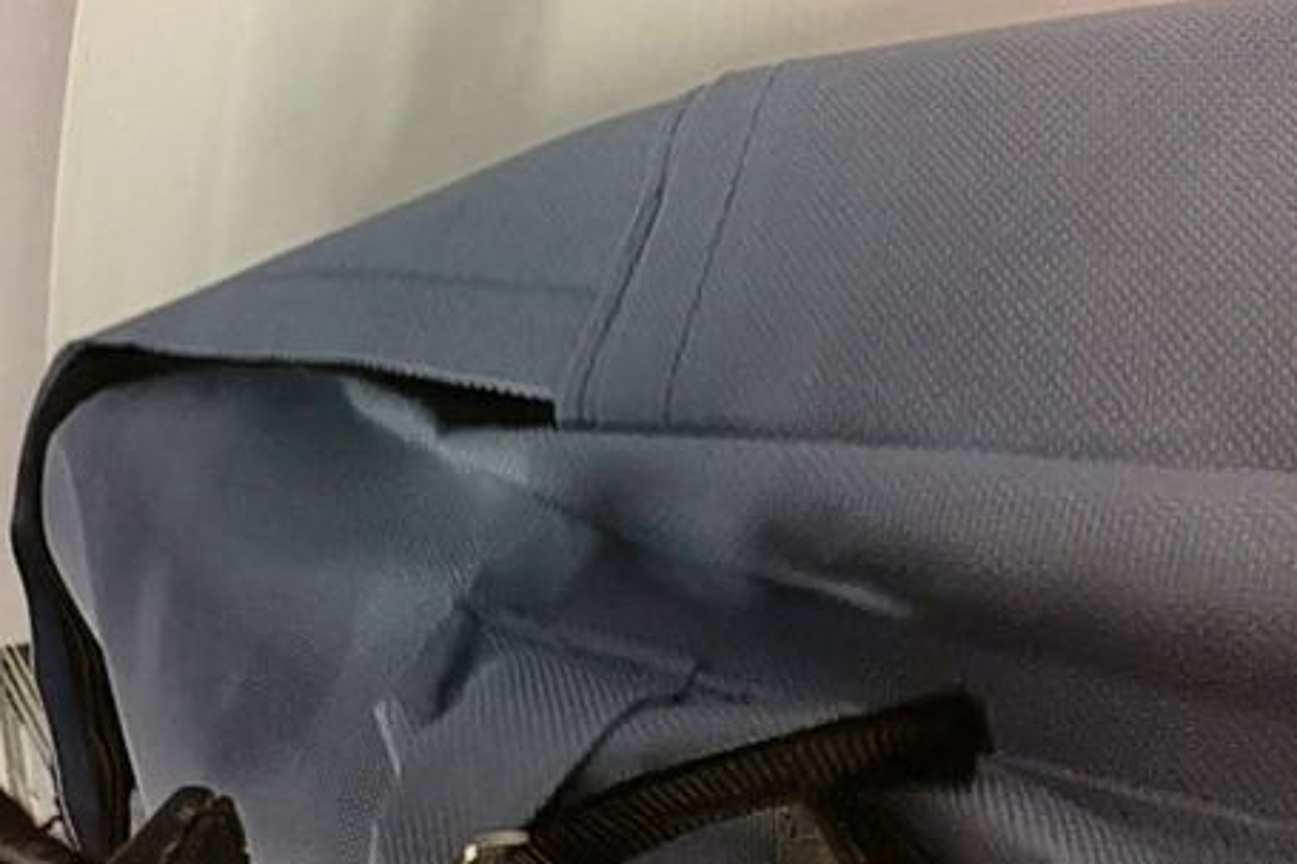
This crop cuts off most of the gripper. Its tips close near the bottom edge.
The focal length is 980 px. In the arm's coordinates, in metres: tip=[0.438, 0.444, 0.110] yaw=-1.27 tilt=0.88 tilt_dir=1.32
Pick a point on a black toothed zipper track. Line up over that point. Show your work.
Black toothed zipper track: at (771, 771)
Spot straight below the gripper: (565, 818)
Error right in the picture ≈ 0.019 m
Error up in the picture ≈ 0.009 m
Picture right, in the arm's axes = (cos(yaw), sin(yaw)) = (cos(-1.27), sin(-1.27)) = (0.296, -0.955)
Picture up, in the arm's axes = (-sin(yaw), cos(yaw)) = (0.955, 0.296)
Move = error right × picture right + error up × picture up = 0.019 × (0.296, -0.955) + 0.009 × (0.955, 0.296) = (0.014, -0.015) m
Goal = tip + move = (0.438, 0.444) + (0.014, -0.015) = (0.452, 0.429) m
Length of the move = √(0.014² + (-0.015)²) = 0.021 m
Lined up before the move (within 0.02 m)? 0.021 ≥ 0.02, so no
